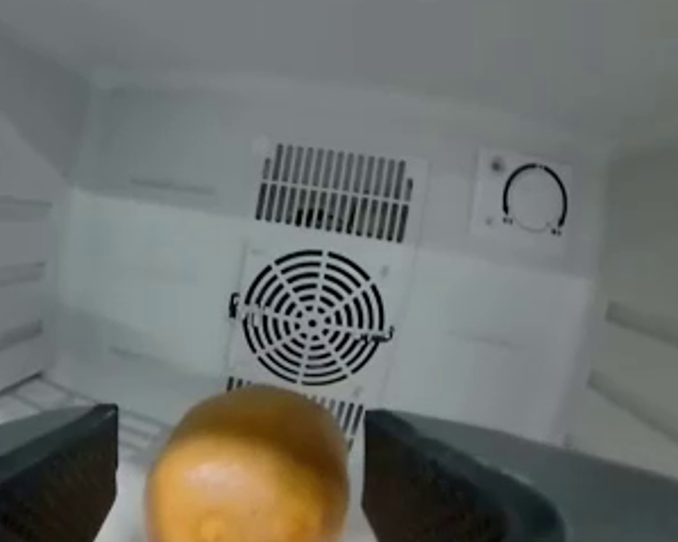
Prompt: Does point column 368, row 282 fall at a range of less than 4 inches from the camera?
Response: nope

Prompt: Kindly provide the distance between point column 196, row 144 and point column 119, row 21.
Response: roughly 3.5 inches

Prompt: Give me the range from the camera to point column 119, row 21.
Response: roughly 4.3 inches

